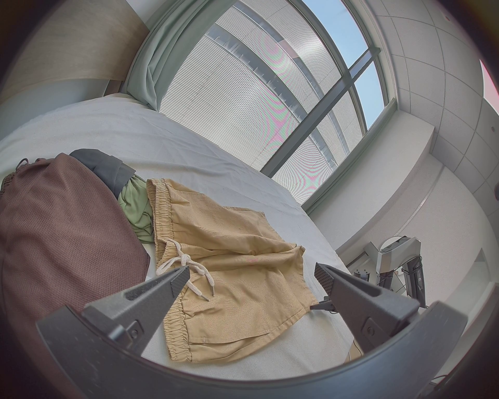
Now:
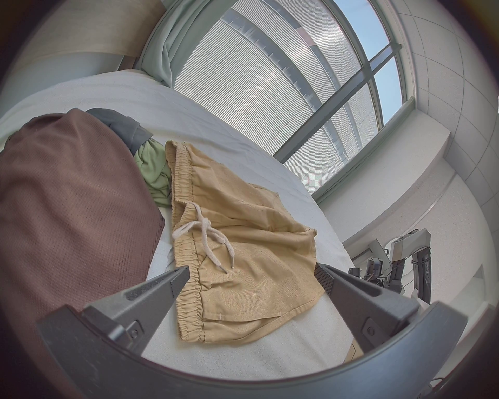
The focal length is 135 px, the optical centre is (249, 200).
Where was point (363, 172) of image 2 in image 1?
[351, 178]
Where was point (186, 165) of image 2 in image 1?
[166, 203]
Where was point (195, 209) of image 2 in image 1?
[175, 246]
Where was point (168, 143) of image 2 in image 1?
[148, 181]
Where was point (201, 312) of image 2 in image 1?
[187, 337]
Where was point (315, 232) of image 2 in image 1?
[302, 249]
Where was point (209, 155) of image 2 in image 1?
[192, 183]
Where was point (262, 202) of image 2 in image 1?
[244, 226]
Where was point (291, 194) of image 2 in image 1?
[278, 210]
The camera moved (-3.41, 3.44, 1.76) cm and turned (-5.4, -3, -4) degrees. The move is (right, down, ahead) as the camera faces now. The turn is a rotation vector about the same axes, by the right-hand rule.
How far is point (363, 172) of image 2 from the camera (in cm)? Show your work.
Match in image 1: (351, 178)
Lens distortion: too large to triangulate
Depth by eye ~ 163.7 cm
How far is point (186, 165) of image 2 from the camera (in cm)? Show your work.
Match in image 1: (166, 203)
Lens distortion: too large to triangulate
Depth by eye ~ 21.2 cm
